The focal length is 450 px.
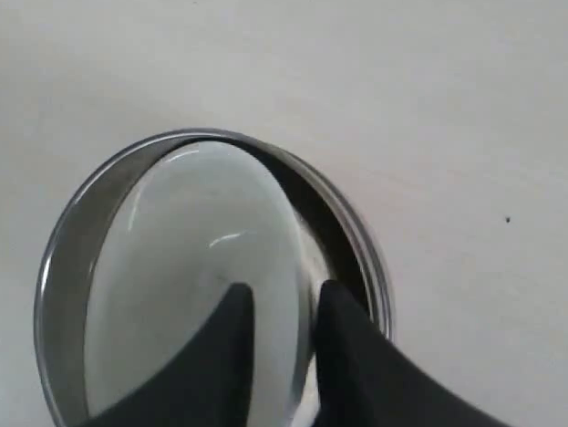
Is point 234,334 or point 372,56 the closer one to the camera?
point 234,334

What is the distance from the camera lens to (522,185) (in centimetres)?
19.4

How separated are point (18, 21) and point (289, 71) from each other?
8.13 inches

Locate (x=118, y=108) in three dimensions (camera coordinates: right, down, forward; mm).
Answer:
(-102, -65, 277)

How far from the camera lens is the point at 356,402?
69 millimetres

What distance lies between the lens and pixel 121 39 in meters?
0.278

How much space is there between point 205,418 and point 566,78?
20.2 cm

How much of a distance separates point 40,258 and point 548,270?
0.937 ft

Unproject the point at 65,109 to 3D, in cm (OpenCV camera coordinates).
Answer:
(-14.2, -6.7, 29.2)

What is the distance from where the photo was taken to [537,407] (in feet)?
0.616

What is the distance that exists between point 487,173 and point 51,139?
0.858 feet

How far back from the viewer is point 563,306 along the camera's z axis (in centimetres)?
18.6

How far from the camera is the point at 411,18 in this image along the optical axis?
8.46 inches

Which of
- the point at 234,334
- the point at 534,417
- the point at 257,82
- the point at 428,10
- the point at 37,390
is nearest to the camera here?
the point at 234,334

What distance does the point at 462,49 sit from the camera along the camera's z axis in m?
0.206

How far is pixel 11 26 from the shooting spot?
1.016 feet
